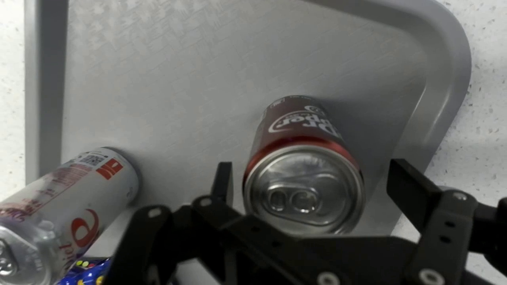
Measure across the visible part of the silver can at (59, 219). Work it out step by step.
True span ≈ 5.4 cm
Edges: (24, 187), (90, 246)
Apparent span = sqrt((90 - 24)^2 + (246 - 187)^2) = 89 px
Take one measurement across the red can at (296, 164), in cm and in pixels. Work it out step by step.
True span ≈ 4.9 cm
Edges: (247, 164), (358, 164)
Apparent span = 358 - 247 = 111 px
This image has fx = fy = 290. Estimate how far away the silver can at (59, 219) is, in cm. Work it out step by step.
Depth = focal length * true span / apparent span = 290 * 5.4 / 89 = 17.6 cm
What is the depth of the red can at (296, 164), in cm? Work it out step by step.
Depth = focal length * true span / apparent span = 290 * 4.9 / 111 = 12.8 cm
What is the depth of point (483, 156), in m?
0.225
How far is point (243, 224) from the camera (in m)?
0.092
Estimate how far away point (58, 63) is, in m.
0.221
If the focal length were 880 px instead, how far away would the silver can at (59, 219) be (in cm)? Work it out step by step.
Depth = focal length * true span / apparent span = 880 * 5.4 / 89 = 53.4 cm
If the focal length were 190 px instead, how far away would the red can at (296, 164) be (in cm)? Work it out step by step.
Depth = focal length * true span / apparent span = 190 * 4.9 / 111 = 8.4 cm
